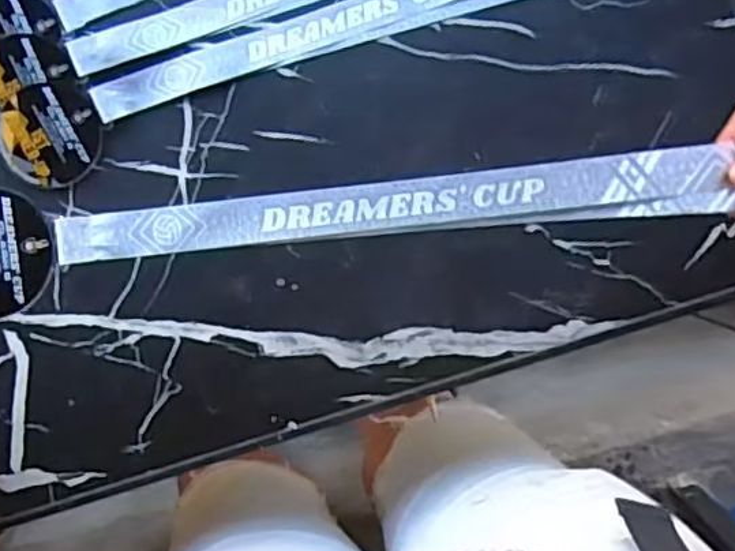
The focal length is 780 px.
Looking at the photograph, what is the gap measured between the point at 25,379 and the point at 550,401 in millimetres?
721

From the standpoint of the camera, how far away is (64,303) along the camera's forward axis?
540 mm

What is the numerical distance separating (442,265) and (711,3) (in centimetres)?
24.2

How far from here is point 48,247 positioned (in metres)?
0.417

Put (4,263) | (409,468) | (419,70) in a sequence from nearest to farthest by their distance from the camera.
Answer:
1. (4,263)
2. (419,70)
3. (409,468)

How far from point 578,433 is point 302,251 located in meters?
0.551

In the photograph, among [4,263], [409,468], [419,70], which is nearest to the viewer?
[4,263]

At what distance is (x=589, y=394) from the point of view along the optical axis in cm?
107.7

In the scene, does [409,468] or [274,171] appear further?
[409,468]

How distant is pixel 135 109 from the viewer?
0.517 m

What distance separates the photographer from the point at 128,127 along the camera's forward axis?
52.0cm

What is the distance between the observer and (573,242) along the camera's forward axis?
1.794 feet

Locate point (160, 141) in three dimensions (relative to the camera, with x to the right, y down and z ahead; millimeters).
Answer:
(-144, -93, 524)

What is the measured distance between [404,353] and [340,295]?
0.191 feet

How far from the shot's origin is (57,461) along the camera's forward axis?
1.821ft

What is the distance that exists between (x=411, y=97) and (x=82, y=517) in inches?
33.94

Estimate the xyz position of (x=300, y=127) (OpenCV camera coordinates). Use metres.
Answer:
(-0.046, -0.101, 0.524)

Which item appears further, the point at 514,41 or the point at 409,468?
the point at 409,468

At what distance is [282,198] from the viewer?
17.01 inches

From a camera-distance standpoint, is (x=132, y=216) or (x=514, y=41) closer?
(x=132, y=216)

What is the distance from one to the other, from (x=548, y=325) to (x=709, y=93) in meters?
0.182

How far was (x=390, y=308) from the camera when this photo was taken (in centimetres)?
54.6

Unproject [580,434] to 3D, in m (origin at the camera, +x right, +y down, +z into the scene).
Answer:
(0.234, 0.174, 0.966)
